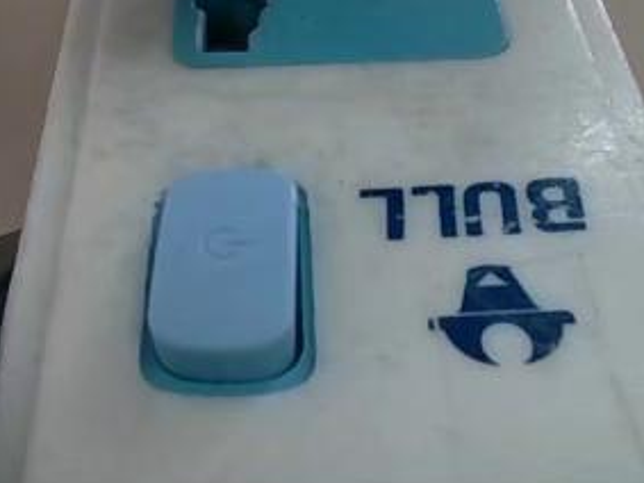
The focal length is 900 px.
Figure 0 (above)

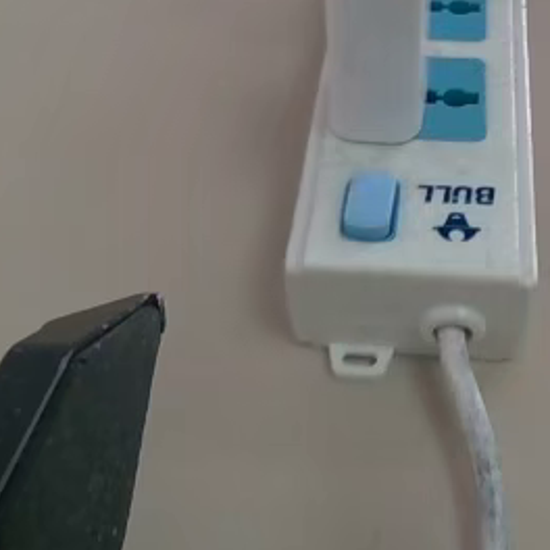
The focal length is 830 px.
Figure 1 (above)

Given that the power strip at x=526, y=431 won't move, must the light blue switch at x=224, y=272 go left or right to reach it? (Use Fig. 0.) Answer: Right
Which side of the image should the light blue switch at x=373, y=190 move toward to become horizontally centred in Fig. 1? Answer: Left
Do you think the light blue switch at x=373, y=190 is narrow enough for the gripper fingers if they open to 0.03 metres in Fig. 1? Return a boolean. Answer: True
